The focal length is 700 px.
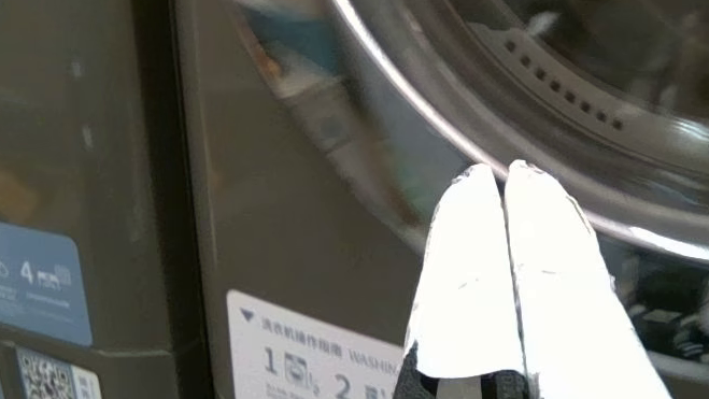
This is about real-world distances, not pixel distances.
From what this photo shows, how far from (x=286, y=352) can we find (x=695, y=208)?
0.891 ft

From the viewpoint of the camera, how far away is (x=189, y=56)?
454 mm

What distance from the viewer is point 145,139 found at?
53.7 cm

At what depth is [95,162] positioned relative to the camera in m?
0.540

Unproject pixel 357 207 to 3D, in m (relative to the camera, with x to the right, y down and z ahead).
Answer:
(0.003, 0.004, 0.405)

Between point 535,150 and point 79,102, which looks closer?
point 535,150

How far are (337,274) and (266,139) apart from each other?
0.300ft

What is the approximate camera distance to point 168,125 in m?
0.545

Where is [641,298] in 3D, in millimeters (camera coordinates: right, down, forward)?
(144, 50, 334)

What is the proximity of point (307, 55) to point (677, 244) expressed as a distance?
0.224 m

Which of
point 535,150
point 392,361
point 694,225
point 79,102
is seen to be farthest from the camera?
point 79,102

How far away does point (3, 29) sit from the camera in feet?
1.731

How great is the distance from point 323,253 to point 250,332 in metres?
0.096

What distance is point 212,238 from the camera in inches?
18.95

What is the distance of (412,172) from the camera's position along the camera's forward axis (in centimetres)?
38.8

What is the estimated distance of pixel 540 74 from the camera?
1.167 feet

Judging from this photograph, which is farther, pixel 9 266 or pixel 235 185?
pixel 9 266

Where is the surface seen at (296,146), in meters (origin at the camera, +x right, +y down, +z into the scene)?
(-0.033, -0.031, 0.418)

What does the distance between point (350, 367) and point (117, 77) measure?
0.263 metres

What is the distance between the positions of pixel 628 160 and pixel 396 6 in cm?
14.9

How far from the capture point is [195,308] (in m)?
0.601

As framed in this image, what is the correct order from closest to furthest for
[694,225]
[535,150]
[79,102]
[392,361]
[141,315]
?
[694,225], [535,150], [392,361], [79,102], [141,315]

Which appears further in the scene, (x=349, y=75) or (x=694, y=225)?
(x=349, y=75)
